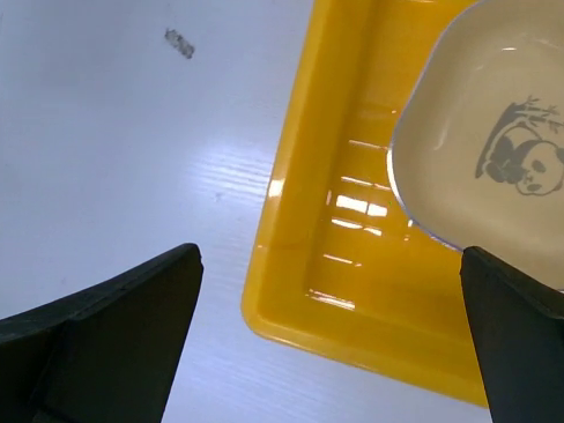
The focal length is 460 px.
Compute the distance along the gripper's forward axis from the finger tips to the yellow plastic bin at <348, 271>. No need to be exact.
0.08 metres.
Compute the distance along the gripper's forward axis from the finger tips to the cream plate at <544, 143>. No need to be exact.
0.12 metres.
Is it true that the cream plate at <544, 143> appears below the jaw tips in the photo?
No.
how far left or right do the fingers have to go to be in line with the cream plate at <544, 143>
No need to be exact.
0.12 metres right, roughly.
